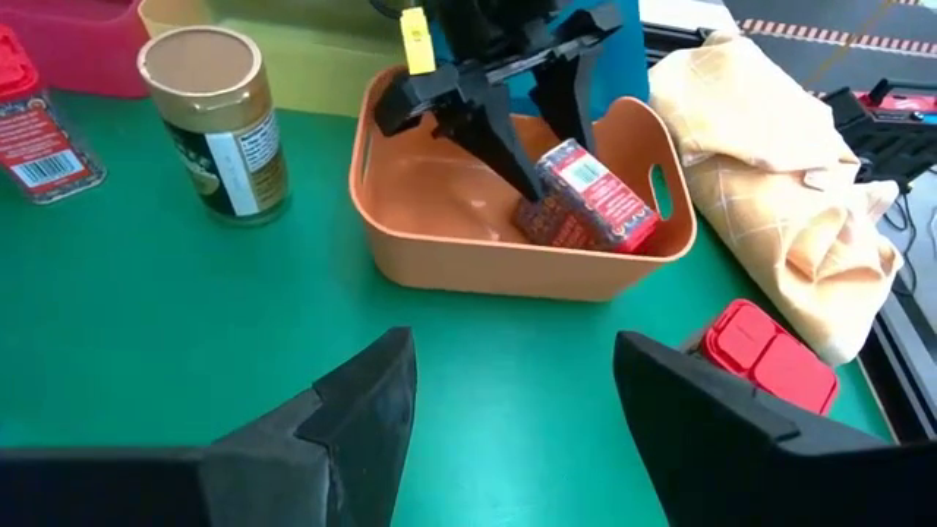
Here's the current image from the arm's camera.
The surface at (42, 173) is one inch above the table.
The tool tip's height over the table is seven inches.
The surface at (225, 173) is two inches above the table.
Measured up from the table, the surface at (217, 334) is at zero inches.
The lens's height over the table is eleven inches.
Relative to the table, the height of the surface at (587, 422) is zero inches.
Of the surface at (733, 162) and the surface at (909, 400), the surface at (733, 162) is higher.
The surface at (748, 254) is one inch above the table.
